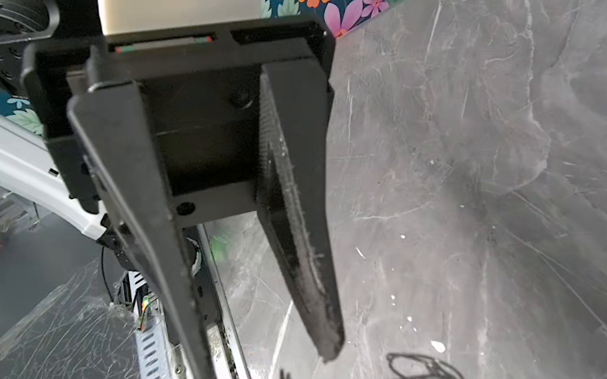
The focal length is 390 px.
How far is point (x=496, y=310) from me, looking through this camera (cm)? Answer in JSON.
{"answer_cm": 38.7}
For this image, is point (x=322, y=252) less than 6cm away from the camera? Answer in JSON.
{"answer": false}
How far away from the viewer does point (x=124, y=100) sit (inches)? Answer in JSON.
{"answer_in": 4.3}
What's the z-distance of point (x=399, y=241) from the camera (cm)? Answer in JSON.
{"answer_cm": 45.6}
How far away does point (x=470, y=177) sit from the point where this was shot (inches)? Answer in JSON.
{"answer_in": 18.7}
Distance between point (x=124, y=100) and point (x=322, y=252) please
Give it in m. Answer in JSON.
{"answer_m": 0.070}
